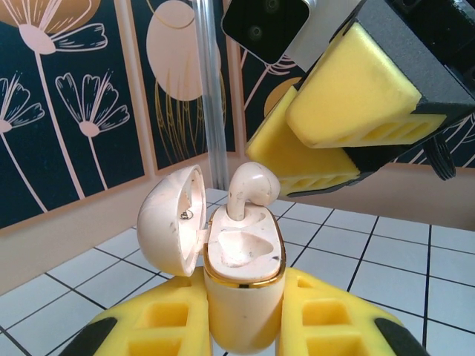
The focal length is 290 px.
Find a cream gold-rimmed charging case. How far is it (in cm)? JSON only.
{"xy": [241, 248], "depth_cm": 8.4}
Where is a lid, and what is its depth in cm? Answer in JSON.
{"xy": [172, 214], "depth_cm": 6.9}
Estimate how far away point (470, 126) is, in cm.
58.0
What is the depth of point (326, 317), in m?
0.070
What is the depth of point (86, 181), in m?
0.601
